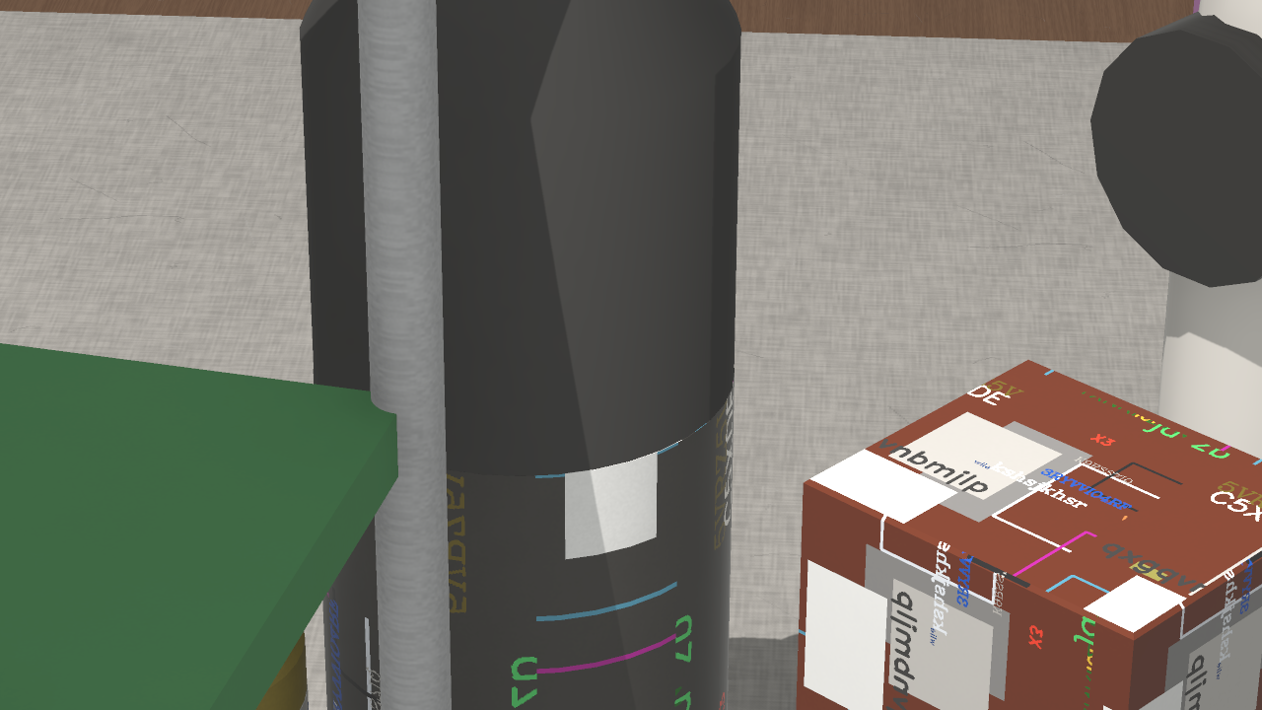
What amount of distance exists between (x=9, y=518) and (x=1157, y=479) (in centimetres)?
20.4

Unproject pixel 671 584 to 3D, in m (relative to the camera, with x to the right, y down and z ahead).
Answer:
(0.008, 0.047, 0.758)

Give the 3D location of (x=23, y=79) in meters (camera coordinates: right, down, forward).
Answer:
(-0.211, -0.096, 1.275)

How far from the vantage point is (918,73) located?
1.284 m

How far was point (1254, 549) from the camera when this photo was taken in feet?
2.049

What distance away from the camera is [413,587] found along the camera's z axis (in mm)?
709

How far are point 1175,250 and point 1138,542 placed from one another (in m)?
0.280

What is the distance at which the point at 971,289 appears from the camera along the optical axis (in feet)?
3.742

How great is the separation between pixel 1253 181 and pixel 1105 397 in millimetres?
215

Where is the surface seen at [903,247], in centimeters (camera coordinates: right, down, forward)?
(8.6, -3.4, 116.6)

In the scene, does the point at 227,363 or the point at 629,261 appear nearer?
the point at 629,261

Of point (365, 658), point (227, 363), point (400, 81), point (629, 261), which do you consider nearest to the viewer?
point (400, 81)

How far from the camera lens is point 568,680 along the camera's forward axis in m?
0.756

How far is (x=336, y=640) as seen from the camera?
0.780m

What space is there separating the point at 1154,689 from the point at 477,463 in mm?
171

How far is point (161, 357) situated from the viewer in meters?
1.099

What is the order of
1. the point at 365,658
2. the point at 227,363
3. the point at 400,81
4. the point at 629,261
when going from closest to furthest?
the point at 400,81 → the point at 629,261 → the point at 365,658 → the point at 227,363

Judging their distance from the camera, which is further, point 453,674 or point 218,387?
point 453,674

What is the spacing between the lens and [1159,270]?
3.781 ft

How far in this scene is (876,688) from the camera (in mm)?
650

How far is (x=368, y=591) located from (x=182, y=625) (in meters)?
0.136

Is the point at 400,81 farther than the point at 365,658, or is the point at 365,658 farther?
the point at 365,658

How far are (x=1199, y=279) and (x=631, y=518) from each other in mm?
211
